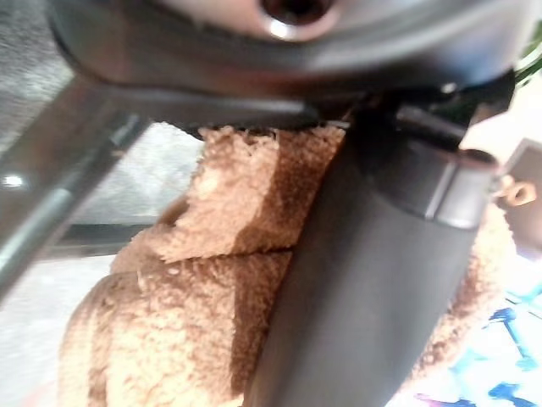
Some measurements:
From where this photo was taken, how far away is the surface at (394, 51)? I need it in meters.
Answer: Around 0.049 m
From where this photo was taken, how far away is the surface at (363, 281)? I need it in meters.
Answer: Around 0.064 m
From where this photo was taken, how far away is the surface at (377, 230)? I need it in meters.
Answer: Around 0.060 m
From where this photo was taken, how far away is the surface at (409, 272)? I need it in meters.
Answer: Around 0.062 m
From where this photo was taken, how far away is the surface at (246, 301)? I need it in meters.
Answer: Around 0.079 m
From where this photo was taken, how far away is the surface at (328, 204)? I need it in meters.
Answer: Around 0.067 m
